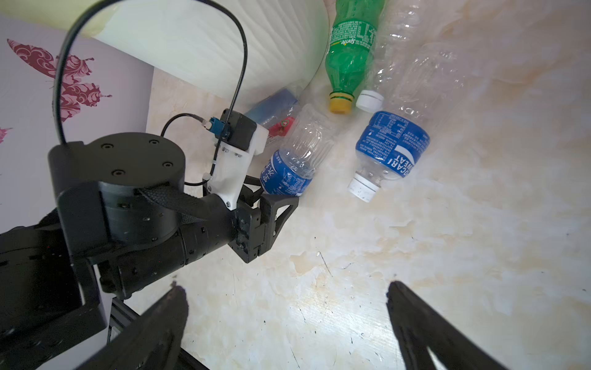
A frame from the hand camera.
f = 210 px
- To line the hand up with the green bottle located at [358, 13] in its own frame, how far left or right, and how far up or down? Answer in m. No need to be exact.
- 0.09 m right and 0.14 m up
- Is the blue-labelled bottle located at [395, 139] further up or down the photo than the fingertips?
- up
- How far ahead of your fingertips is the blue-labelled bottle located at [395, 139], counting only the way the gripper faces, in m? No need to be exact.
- 0.14 m
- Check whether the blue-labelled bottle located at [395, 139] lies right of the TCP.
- yes
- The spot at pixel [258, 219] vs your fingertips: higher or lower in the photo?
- higher
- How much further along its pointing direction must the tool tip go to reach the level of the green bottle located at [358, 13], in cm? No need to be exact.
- 24 cm
